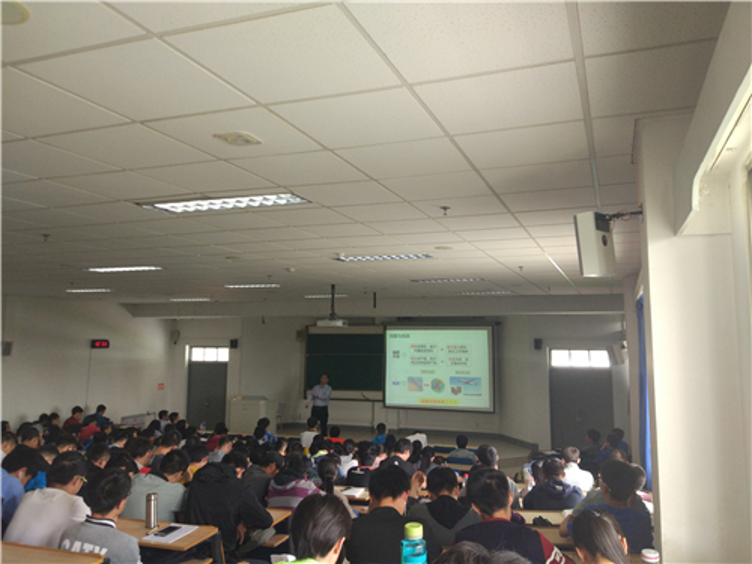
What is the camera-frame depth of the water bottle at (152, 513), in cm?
350.0
